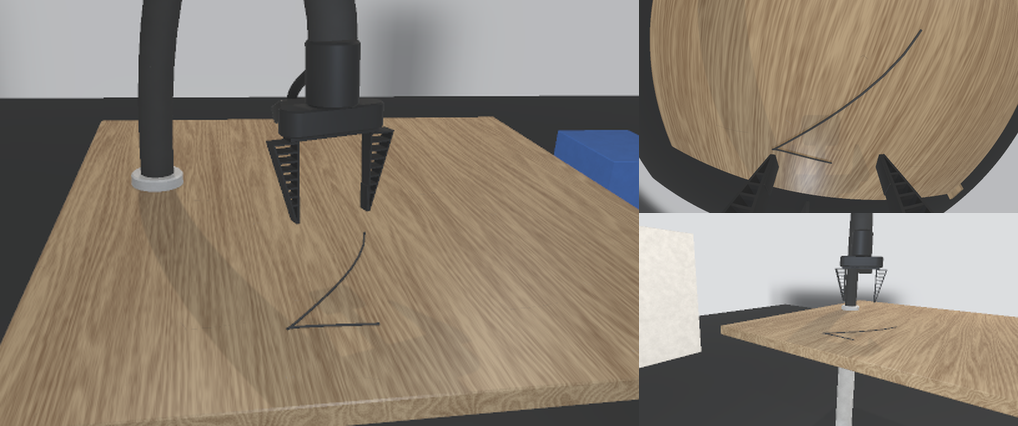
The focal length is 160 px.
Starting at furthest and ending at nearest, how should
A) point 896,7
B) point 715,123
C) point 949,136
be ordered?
point 949,136
point 715,123
point 896,7

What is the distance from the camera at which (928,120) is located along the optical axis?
9.36 inches

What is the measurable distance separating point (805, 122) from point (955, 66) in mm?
262

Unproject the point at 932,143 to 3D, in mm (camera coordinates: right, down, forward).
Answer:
(214, 75, 266)

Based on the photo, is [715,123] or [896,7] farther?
[715,123]

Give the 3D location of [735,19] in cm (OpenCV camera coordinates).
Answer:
(-11.9, -11.2, 15.5)

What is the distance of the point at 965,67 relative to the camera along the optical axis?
0.189 meters

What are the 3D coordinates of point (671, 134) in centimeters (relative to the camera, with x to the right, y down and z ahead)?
(-39.7, 7.1, 24.8)

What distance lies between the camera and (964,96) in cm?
21.6

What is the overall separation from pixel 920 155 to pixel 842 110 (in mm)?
210

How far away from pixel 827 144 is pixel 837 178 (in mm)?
104

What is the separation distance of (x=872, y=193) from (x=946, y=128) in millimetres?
236

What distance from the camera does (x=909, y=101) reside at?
218 mm

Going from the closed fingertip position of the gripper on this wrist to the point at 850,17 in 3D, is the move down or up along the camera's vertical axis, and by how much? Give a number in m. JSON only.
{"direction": "up", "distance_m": 0.156}

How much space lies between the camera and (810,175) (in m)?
0.296

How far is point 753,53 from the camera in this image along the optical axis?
179 millimetres

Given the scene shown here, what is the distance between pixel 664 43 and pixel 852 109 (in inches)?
13.93

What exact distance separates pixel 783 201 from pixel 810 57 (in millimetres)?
2279

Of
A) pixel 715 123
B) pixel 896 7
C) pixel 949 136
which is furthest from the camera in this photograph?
pixel 949 136

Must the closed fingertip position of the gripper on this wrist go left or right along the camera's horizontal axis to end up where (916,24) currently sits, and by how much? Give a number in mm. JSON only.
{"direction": "right", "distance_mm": 117}

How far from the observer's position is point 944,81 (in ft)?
0.662

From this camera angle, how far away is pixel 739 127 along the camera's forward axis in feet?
0.772

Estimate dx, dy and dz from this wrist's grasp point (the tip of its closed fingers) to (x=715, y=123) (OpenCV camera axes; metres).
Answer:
(-0.204, -0.019, 0.096)

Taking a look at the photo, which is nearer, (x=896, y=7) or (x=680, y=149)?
(x=896, y=7)

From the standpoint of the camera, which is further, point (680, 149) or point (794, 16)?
point (680, 149)

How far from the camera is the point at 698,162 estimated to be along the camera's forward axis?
59.86 inches

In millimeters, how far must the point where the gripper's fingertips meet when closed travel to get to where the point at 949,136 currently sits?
289
